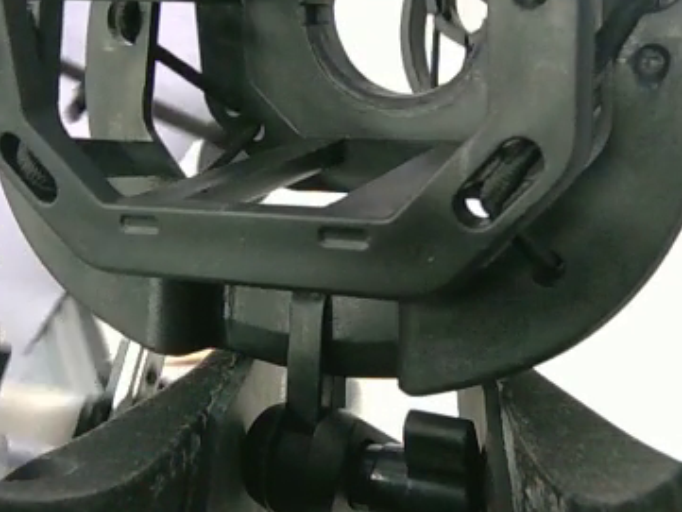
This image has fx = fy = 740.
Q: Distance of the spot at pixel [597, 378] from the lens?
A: ~14.4 in
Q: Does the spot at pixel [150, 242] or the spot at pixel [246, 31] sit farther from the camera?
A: The spot at pixel [246, 31]
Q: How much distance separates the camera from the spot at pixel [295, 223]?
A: ~3.4 in
